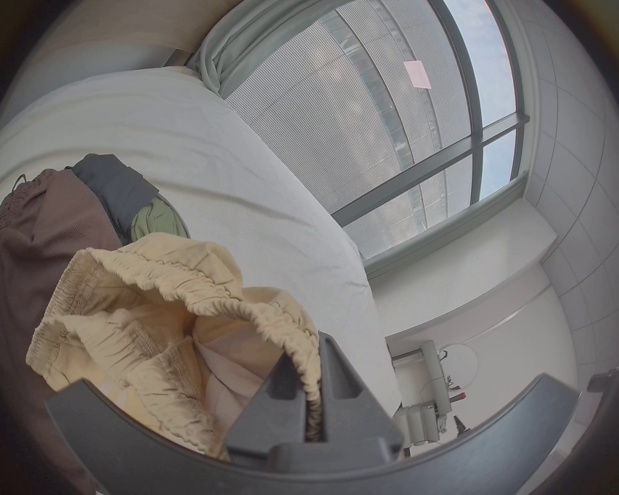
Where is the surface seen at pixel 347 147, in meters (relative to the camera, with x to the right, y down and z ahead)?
(0.286, -0.751, 1.124)

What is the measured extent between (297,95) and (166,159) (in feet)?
3.216

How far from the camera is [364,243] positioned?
177.7 centimetres

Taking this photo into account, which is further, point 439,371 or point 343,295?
point 439,371

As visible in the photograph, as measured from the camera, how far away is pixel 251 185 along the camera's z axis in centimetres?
53.8

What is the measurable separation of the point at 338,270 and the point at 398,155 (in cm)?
111.5

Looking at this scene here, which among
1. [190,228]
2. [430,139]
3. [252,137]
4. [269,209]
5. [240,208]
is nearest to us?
[190,228]

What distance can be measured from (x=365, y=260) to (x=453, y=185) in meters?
1.287

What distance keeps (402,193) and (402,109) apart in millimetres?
687

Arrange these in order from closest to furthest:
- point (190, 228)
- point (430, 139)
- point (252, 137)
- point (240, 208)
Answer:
point (190, 228), point (240, 208), point (252, 137), point (430, 139)

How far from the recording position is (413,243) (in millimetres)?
1690

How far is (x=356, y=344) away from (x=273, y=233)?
1.893 feet

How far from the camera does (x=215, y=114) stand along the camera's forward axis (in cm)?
53.4

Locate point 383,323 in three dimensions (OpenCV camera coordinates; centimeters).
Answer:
(91.7, 92.7, 184.7)

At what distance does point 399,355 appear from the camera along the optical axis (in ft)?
6.574

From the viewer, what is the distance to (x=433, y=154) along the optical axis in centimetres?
115.9

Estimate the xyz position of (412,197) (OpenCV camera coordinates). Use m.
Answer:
(0.972, -0.477, 1.381)

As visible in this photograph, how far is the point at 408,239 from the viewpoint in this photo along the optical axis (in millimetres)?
1774

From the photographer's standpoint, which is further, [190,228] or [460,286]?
[460,286]

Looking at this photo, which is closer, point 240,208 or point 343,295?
point 240,208

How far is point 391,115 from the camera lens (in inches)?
37.28

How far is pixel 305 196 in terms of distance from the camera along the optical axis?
1006 millimetres

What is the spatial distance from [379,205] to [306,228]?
92.4 centimetres
